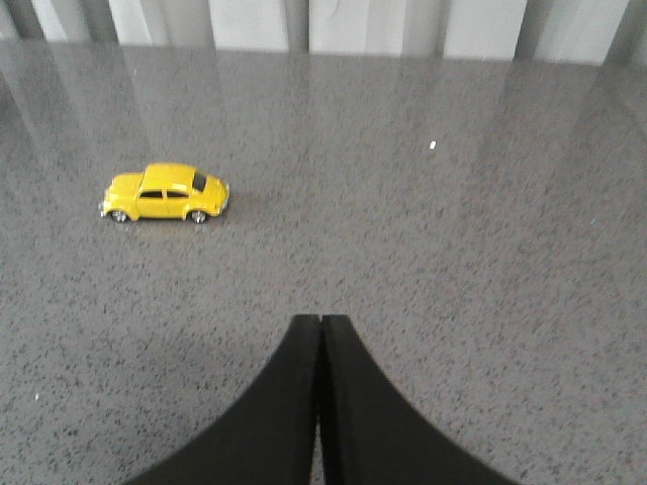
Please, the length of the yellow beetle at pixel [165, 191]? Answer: 10.7 centimetres
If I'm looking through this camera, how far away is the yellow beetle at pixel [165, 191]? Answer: 42.7 centimetres
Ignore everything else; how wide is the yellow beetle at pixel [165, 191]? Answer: 4.9 centimetres
